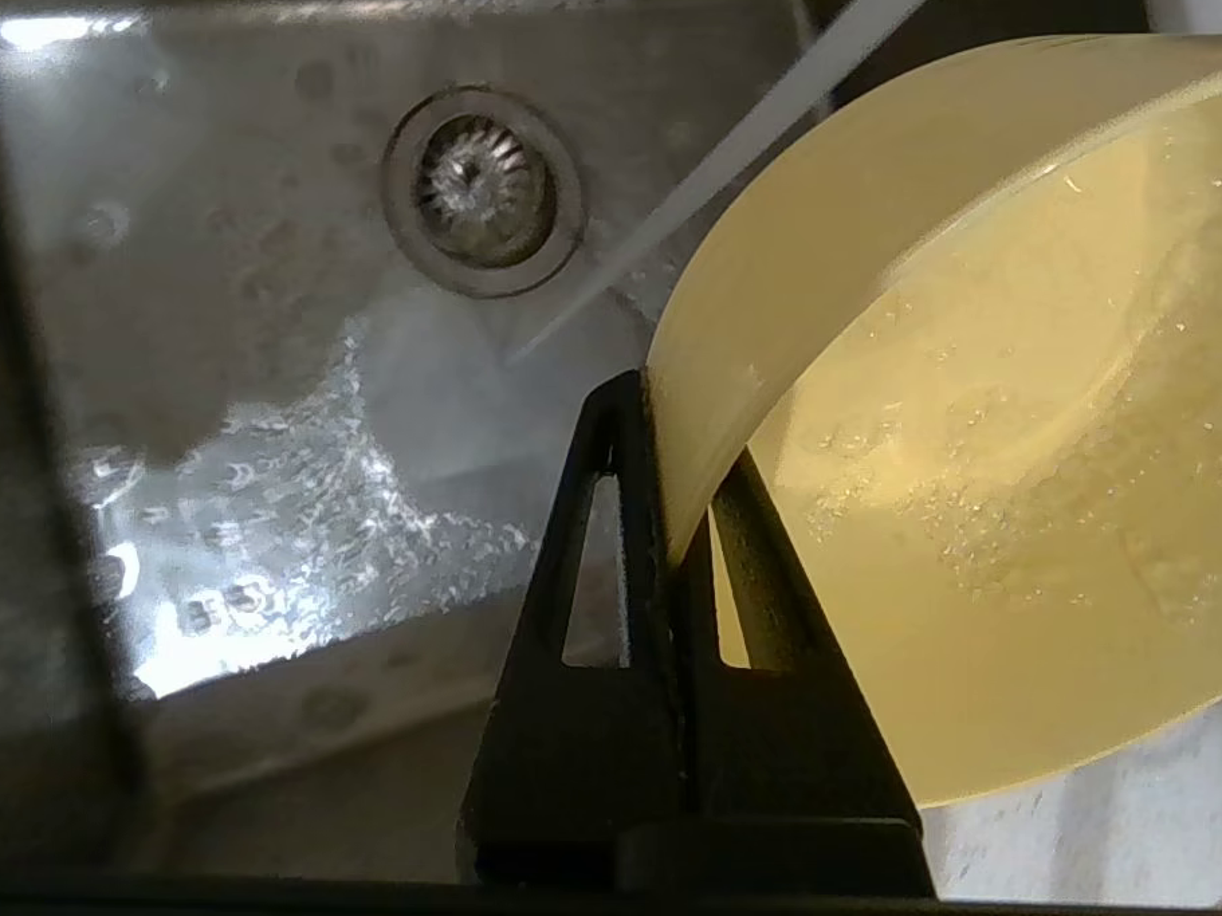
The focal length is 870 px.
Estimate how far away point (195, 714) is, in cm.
41.8
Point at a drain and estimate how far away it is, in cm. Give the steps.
Location: (479, 173)
Endpoints: (421, 105), (540, 282)
Apparent span = sqrt((540 - 421)**2 + (282 - 105)**2) = 213 px
Physical span ~ 11.5 cm
Depth = focal length * physical span / apparent span = 870 * 11.5 / 213 = 47.0 cm
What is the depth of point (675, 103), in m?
0.523
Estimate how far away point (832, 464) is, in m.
0.165
